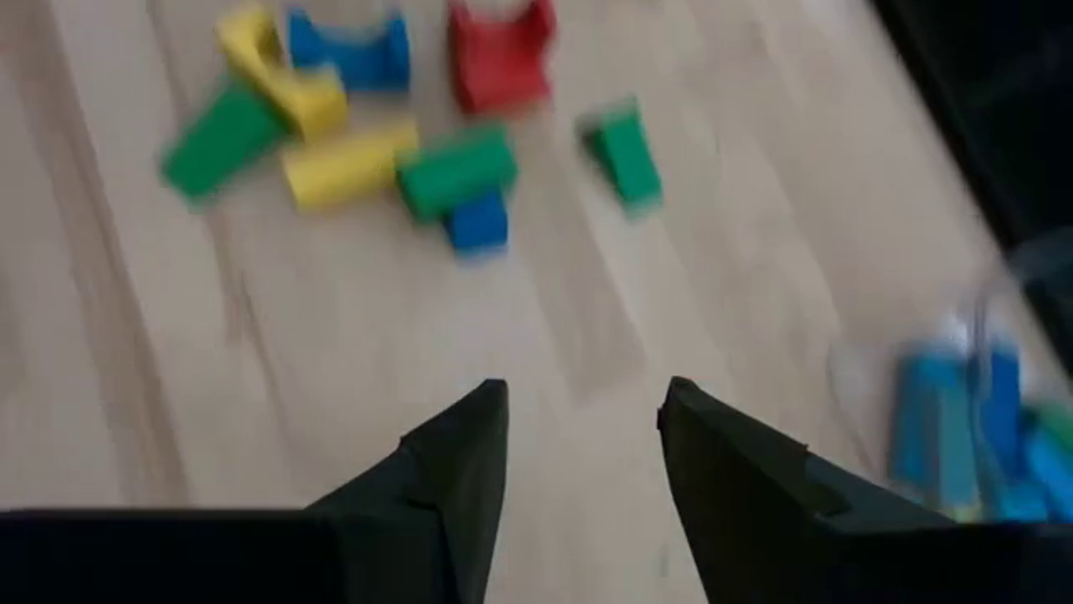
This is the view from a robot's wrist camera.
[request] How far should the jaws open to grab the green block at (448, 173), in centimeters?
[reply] 3.1 centimeters
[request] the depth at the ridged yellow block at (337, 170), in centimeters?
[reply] 28.1 centimeters
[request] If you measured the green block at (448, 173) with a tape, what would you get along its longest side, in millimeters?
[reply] 61 millimeters
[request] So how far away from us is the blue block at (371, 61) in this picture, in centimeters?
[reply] 30.2 centimeters
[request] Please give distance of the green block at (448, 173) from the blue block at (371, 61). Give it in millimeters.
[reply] 86 millimeters
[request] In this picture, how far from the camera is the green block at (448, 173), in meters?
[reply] 0.280 meters
